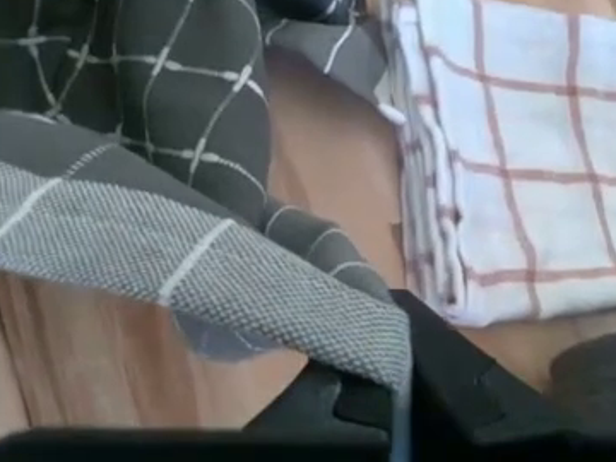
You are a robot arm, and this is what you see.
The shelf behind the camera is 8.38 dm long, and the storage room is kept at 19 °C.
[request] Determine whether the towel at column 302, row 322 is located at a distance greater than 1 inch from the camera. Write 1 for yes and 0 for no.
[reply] 1
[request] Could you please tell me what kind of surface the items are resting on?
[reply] A light brown wooden surface
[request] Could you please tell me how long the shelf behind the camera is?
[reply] 8.38 dm
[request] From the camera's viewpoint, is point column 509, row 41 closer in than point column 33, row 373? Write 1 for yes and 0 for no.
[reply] 0
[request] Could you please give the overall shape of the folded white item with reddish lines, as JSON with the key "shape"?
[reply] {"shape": "rectangular"}
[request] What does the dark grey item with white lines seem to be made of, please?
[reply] It seems to be made of woven fabric.
